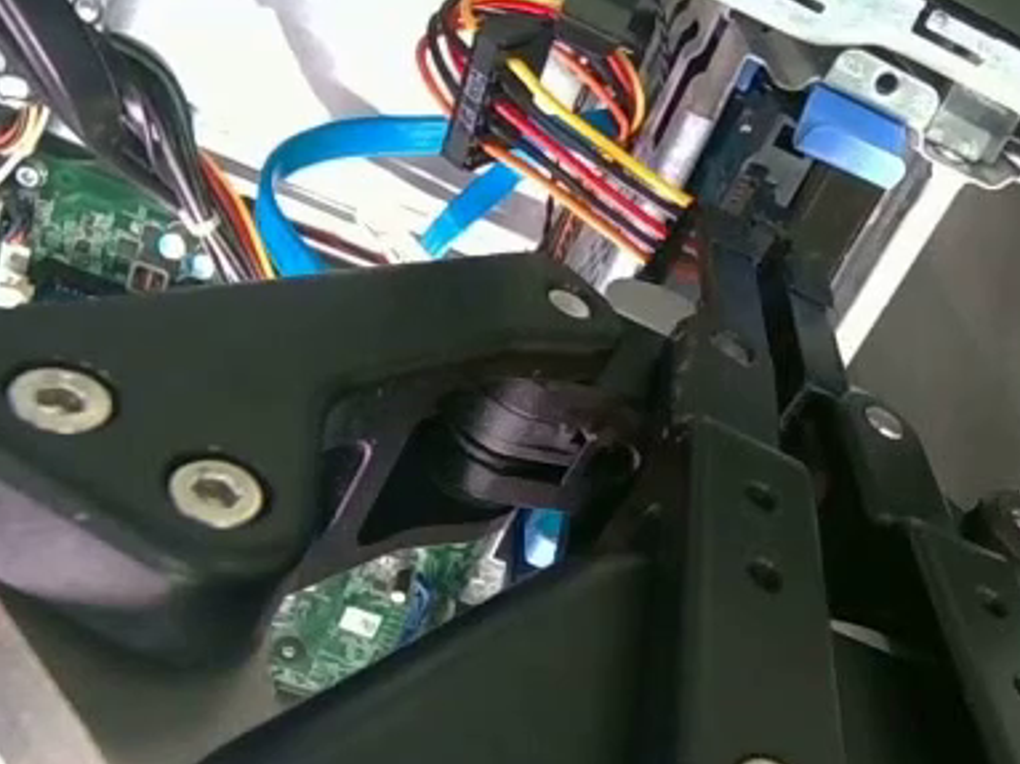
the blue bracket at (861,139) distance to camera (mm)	155
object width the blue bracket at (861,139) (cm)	1
